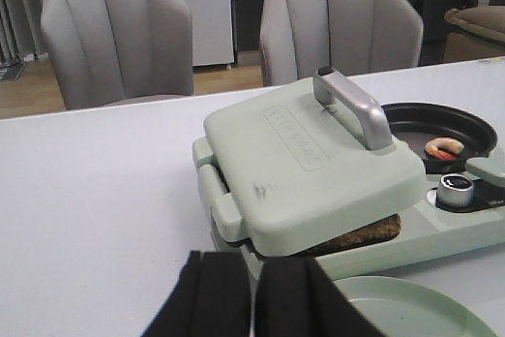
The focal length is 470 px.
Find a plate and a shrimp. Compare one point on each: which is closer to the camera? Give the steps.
Plate: at (423, 320), depth ~ 41.6 cm
Shrimp: at (442, 147), depth ~ 57.6 cm
Depths: 41.6 < 57.6
Closer: plate
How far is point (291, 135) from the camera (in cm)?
49.3
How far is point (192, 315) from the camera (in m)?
0.09
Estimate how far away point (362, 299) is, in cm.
43.4
